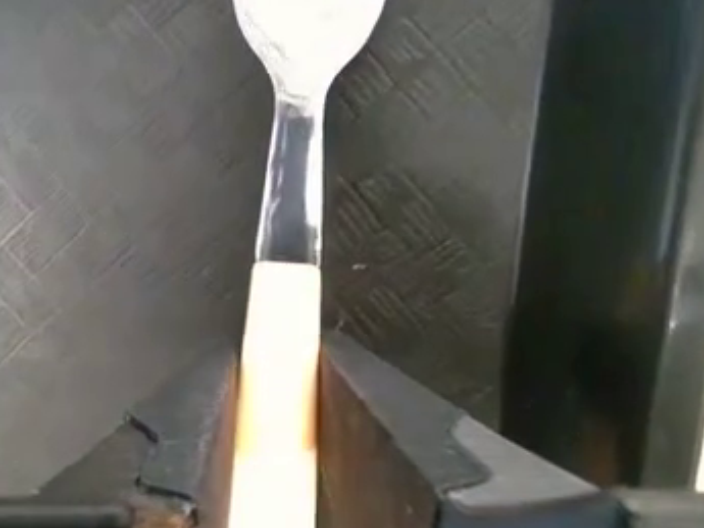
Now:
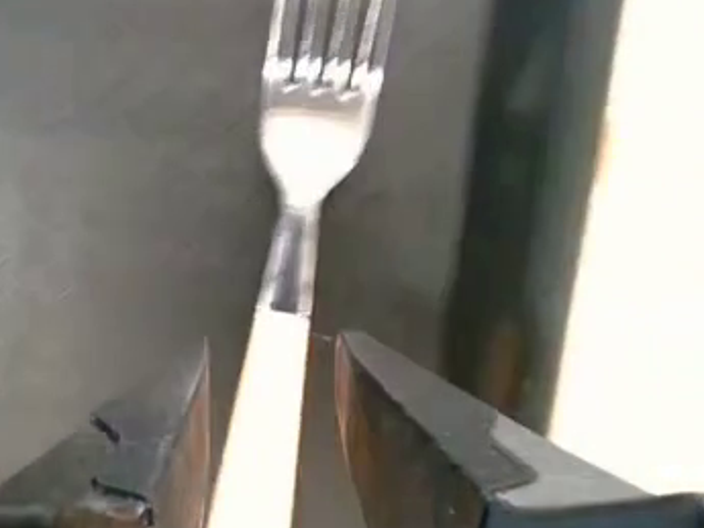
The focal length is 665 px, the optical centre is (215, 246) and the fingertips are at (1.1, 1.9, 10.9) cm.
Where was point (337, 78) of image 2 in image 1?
out of view
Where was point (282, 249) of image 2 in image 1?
[279, 166]
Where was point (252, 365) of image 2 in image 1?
[252, 335]
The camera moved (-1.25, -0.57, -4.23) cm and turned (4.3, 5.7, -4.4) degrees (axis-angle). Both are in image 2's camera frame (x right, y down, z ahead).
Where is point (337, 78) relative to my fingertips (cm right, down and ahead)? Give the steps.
In image 1: out of view, so can't triangulate
Depth: about 15.0 cm
Right of the camera = (x - centre x) * depth / focal length = (337 - 215) * 15.0 / 665 = 2.8 cm
Down from the camera = (y - centre y) * depth / focal length = (78 - 246) * 15.0 / 665 = -3.8 cm
From the fingertips = (right, down, depth) - fingertips = (2.8, -3.8, 15.0) - (1.1, 1.9, 10.9) = (1.7, -5.7, 4.1) cm
Between the fingers? no
